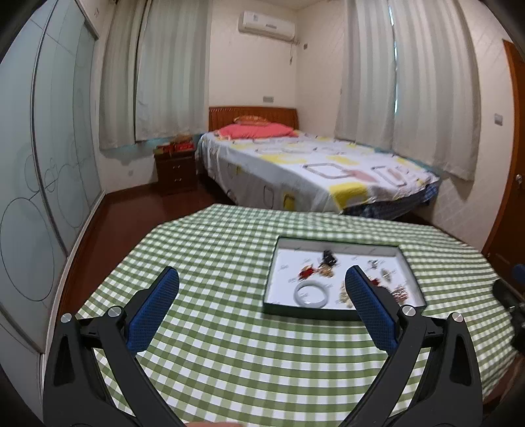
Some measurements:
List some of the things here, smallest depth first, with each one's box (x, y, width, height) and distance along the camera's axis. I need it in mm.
white ring: [293, 280, 35, 28]; 351 mm
shallow white tray: [263, 237, 163, 83]; 428 mm
black hair clip: [323, 250, 14, 17]; 449 mm
bed: [197, 107, 242, 112]; 862 mm
brown wooden nightstand: [155, 150, 43, 44]; 2039 mm
red pillow: [216, 123, 81, 16]; 2100 mm
red pillow: [233, 115, 37, 11]; 2224 mm

